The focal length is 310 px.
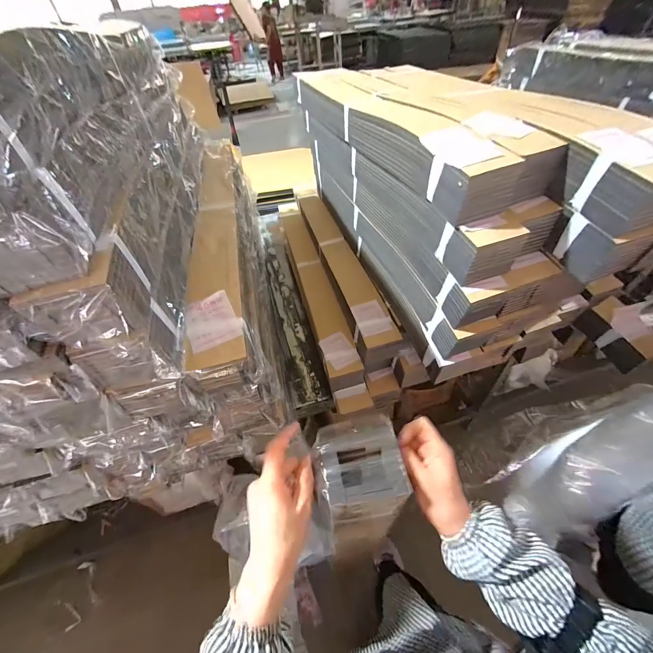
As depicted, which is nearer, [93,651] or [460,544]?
[460,544]

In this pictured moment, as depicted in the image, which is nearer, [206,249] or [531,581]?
[531,581]

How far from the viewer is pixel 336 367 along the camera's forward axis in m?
0.787

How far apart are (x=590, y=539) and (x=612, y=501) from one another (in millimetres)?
280

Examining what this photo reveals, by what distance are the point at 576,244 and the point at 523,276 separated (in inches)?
3.44

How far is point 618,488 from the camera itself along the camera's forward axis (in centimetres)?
94.3

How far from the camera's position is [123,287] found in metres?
0.345

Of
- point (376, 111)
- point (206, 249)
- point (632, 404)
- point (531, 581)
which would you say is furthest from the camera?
point (632, 404)

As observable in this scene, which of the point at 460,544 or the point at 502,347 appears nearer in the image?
the point at 460,544

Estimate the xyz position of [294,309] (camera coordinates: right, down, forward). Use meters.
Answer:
(-0.123, -0.067, 1.187)

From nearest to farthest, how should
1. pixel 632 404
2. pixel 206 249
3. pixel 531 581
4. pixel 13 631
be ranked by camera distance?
pixel 531 581 < pixel 206 249 < pixel 632 404 < pixel 13 631

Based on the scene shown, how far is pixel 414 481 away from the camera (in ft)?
1.234

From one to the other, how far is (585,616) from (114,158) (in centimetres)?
78.3

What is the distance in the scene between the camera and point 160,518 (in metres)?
1.399

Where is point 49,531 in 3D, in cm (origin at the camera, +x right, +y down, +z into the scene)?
(-106.3, 78.9, 117.6)

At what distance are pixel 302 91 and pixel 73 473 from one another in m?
1.249

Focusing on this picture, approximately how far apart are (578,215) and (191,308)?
2.102 ft

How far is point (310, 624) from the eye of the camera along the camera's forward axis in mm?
947

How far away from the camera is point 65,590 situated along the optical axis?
119.9 cm

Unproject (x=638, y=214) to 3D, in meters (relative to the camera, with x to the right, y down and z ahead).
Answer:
(0.445, -0.160, 0.437)

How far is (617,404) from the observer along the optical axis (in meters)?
0.837

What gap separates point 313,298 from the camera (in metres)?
0.956

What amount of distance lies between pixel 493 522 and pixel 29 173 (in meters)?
0.597
